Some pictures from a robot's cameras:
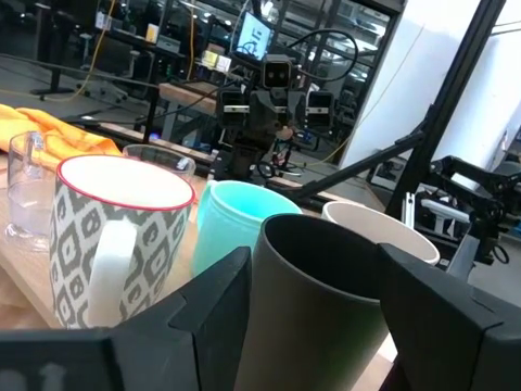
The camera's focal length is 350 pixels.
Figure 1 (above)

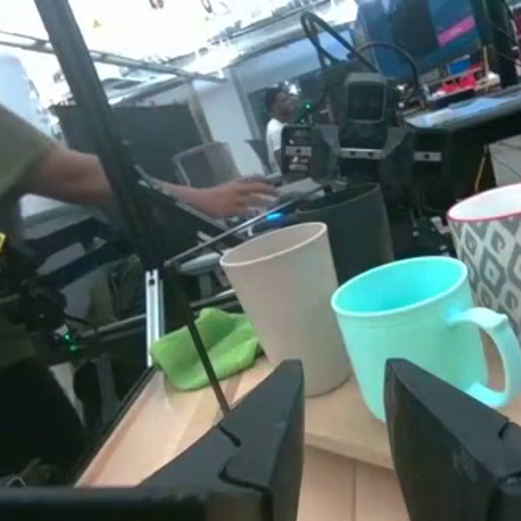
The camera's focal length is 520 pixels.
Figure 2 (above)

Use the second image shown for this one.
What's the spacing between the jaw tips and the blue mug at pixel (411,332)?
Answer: around 187 mm
